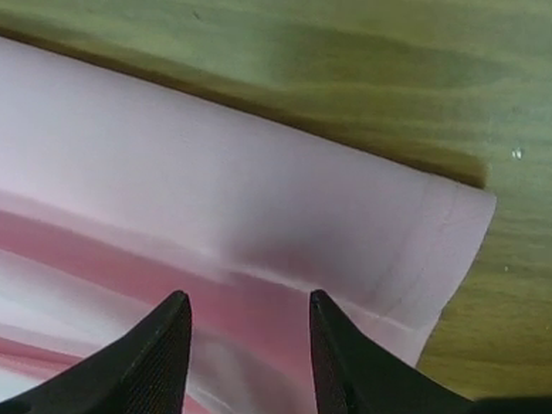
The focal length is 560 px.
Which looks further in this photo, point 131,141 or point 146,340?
point 131,141

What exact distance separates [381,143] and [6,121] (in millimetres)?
104

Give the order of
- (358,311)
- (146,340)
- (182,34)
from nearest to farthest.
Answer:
1. (146,340)
2. (182,34)
3. (358,311)

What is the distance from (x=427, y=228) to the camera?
145 mm

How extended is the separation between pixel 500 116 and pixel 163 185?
88mm

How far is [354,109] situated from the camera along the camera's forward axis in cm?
13.9

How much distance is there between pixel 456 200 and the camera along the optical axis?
0.464 ft

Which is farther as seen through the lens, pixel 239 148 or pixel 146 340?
pixel 239 148

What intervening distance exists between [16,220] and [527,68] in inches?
5.95

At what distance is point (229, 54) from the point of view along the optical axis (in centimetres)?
13.8

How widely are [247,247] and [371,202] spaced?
1.49 inches

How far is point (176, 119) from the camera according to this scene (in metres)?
0.147

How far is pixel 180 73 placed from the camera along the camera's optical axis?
14.3 cm

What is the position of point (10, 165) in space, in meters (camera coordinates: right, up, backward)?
(-0.079, 0.012, -0.164)

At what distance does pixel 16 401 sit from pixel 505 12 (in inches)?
4.69

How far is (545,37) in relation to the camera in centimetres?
12.2

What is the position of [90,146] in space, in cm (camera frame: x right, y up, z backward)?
(-5.2, 1.7, -15.5)

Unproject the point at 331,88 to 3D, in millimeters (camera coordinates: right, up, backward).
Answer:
(13, 29, -137)

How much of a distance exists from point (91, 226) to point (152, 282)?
2.5 centimetres

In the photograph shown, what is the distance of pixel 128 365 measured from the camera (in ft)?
0.306

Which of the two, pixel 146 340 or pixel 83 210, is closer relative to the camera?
pixel 146 340

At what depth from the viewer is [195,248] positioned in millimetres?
164

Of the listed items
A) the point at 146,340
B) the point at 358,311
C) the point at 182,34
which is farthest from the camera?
the point at 358,311
